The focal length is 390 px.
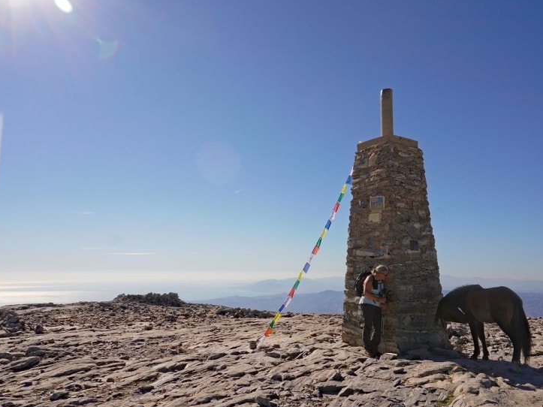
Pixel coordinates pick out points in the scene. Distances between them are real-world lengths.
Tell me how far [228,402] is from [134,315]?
52.1 ft

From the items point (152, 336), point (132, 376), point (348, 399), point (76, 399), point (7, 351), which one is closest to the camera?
point (348, 399)

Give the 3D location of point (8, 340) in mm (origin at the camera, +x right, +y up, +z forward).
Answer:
(-10408, -5440, 14872)

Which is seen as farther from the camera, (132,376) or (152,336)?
(152,336)

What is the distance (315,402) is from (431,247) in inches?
243

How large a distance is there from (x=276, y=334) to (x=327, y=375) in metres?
6.46

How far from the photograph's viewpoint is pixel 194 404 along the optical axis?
312 inches

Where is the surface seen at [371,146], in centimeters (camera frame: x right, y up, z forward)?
(298, 172, 1203)

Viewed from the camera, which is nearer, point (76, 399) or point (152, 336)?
point (76, 399)

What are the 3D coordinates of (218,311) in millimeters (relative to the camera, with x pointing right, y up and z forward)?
(-3281, -6581, 23724)

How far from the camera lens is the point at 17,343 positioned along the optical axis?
14.3 m

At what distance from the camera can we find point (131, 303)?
25.9 metres

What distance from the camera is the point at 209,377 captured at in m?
9.74

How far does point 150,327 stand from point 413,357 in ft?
40.4

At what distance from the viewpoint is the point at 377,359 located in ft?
31.8

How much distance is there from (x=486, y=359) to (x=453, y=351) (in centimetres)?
76

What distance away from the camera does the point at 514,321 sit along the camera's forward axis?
9.70 m

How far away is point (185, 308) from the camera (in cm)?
2551

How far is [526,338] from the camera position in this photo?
957 centimetres

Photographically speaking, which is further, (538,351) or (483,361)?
(538,351)

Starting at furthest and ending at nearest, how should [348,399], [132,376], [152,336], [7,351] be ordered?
[152,336]
[7,351]
[132,376]
[348,399]

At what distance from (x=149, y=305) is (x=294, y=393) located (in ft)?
65.6

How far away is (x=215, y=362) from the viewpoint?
1088 centimetres
